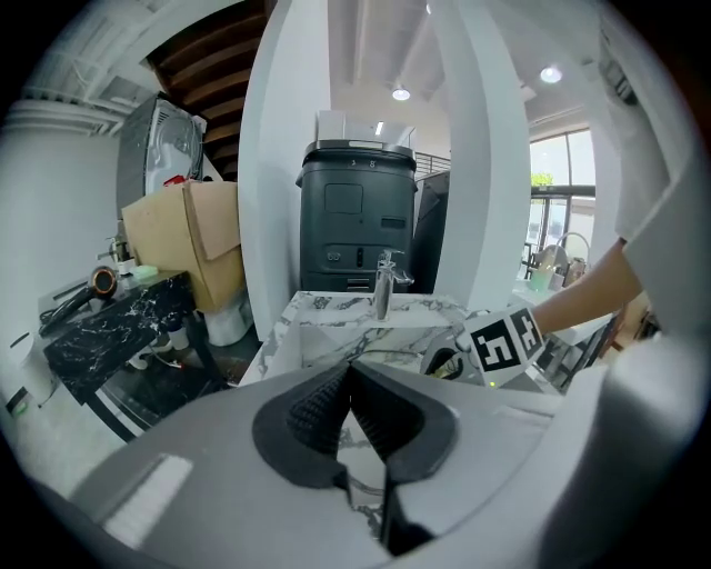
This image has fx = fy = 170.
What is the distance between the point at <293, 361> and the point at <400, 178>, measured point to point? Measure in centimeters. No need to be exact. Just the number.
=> 79
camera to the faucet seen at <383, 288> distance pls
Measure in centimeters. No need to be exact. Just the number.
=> 38
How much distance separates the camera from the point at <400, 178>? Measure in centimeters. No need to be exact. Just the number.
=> 66
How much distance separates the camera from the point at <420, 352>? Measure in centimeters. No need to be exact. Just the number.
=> 41
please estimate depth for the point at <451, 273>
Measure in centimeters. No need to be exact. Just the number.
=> 59
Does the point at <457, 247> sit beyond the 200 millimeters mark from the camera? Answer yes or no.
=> Yes.
